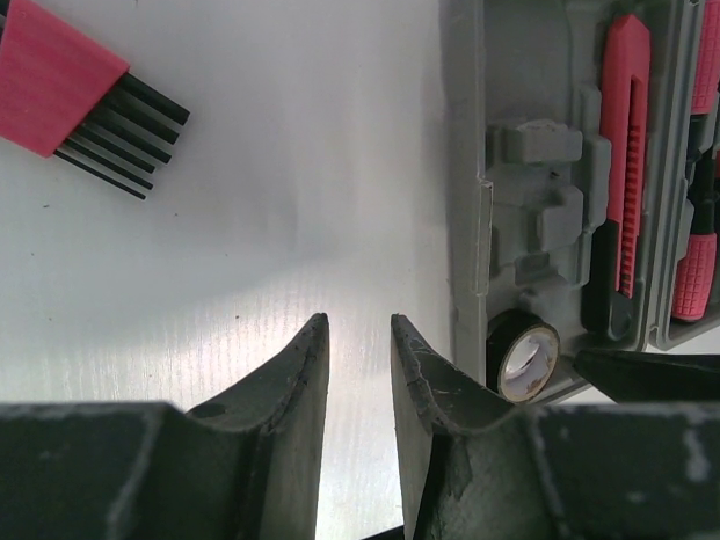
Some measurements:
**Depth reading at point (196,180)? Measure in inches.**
5.9 in

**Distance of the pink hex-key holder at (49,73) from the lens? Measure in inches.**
4.8 in

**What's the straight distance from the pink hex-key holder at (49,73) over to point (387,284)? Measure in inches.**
5.3 in

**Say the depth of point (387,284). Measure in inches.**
7.6 in

